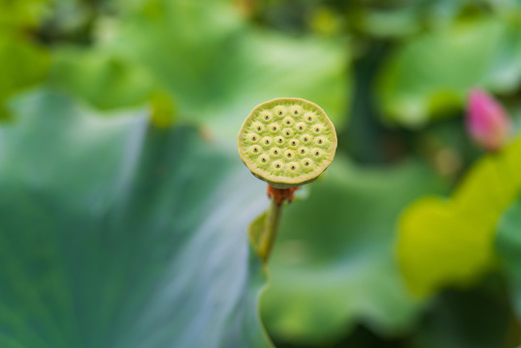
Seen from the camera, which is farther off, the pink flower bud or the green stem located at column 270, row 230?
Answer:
pink flower bud
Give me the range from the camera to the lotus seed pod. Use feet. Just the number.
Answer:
2.5
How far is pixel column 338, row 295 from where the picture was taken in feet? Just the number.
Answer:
4.7
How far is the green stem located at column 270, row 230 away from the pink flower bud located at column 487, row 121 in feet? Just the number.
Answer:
1.9
